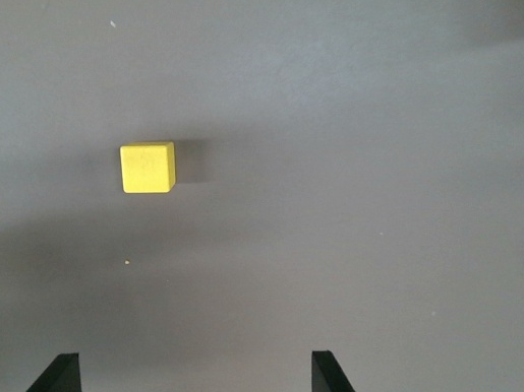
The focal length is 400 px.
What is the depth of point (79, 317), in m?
0.53
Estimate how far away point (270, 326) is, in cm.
51.3
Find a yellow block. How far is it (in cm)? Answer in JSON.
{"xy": [149, 160], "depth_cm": 40.9}
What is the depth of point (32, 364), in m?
0.55
